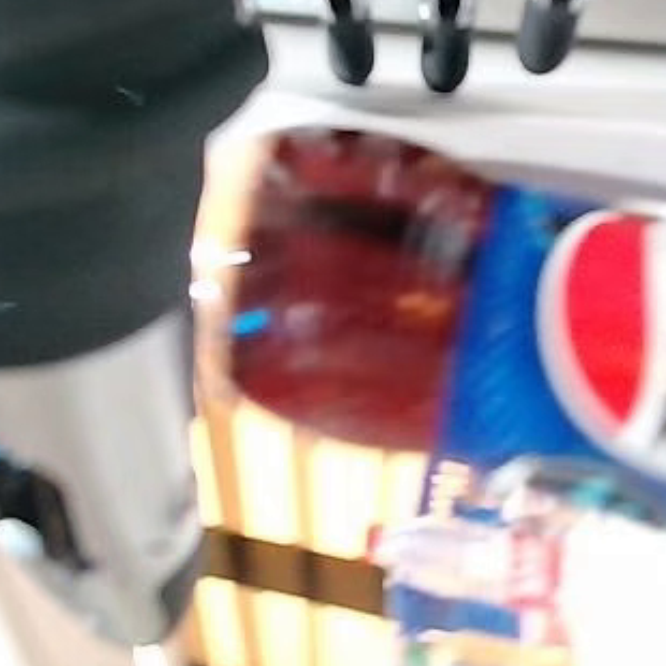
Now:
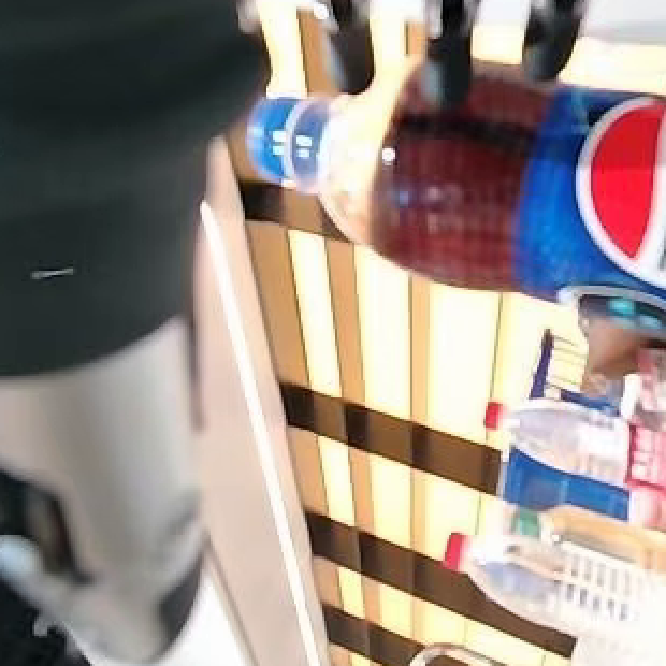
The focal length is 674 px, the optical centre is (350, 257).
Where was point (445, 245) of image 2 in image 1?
moved
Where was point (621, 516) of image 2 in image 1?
[513, 635]
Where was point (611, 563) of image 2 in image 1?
out of view
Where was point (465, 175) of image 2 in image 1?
moved
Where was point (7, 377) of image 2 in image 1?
on the gripper
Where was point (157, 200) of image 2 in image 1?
on the gripper
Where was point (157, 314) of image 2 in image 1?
on the gripper
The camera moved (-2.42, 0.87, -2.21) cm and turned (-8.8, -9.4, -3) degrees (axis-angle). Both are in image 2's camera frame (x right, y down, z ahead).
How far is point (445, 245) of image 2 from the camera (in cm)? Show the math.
Match in image 1: it moved, so can't triangulate
Depth ≈ 13.6 cm
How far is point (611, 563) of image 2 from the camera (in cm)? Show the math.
Match in image 1: out of view, so can't triangulate
Depth ≈ 54.0 cm
